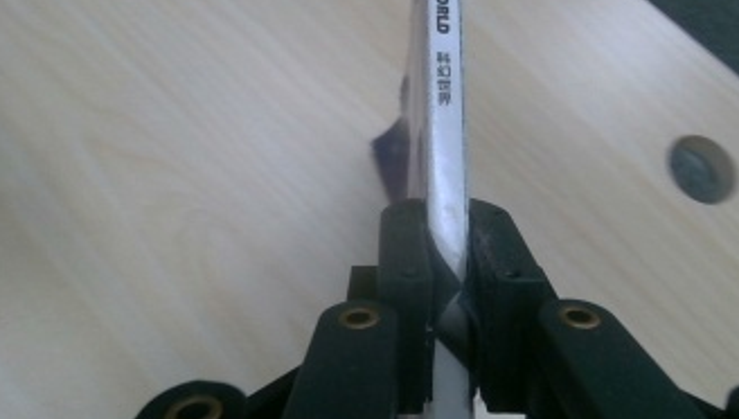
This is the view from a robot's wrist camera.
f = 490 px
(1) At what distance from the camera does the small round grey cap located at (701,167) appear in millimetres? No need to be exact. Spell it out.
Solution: three hundred thirteen millimetres
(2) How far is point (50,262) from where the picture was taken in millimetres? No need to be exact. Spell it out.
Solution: two hundred sixty-four millimetres
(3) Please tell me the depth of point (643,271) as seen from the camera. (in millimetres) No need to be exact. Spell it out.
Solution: two hundred eighty-five millimetres
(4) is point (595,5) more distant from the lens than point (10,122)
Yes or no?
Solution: yes
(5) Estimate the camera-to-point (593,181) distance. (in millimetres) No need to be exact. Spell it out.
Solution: three hundred one millimetres
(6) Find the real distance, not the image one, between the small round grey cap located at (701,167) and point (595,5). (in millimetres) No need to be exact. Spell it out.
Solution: one hundred thirty-eight millimetres
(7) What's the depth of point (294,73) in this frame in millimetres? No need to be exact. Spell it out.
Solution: three hundred nine millimetres
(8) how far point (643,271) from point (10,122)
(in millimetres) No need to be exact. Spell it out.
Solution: three hundred seventy-eight millimetres
